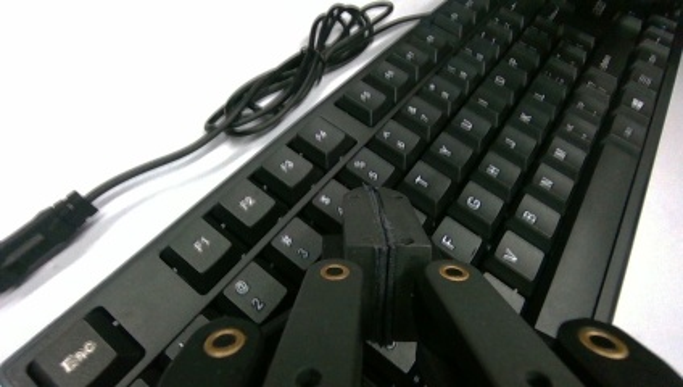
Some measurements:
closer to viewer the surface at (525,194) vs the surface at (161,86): the surface at (525,194)
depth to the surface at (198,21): 19.6 cm
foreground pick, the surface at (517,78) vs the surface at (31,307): the surface at (31,307)
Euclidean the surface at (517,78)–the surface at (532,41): 3.7 cm
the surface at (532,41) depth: 18.3 cm
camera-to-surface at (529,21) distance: 19.9 cm
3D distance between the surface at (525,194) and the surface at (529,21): 12.9 cm
